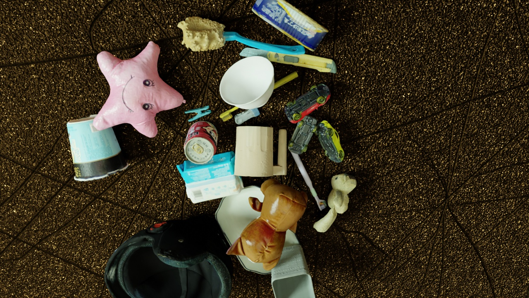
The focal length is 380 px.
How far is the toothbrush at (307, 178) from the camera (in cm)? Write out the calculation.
Edge pixels: (295, 153), (324, 208)
Real span across the view ≈ 14.8 cm
Span in the image = √((324 - 295)² + (208 - 153)²) = 62 px
Depth = focal length × real span / span in the image = 380 × 14.8 / 62 = 90.7 cm
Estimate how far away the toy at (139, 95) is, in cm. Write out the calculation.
Edge pixels: (149, 41), (149, 137)
Real span across the view ≈ 19.4 cm
Span in the image = 137 - 41 = 96 px
Depth = focal length × real span / span in the image = 380 × 19.4 / 96 = 76.8 cm
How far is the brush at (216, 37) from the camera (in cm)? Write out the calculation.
Edge pixels: (182, 42), (304, 47)
Real span across the view ≈ 23.9 cm
Span in the image = √((304 - 182)² + (47 - 42)²) = 122 px
Depth = focal length × real span / span in the image = 380 × 23.9 / 122 = 74.4 cm
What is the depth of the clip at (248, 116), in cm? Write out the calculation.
Edge pixels: (234, 121), (258, 109)
Real span across the view ≈ 5.7 cm
Span in the image = √((258 - 234)² + (121 - 109)²) = 27 px
Depth = focal length × real span / span in the image = 380 × 5.7 / 27 = 80.2 cm
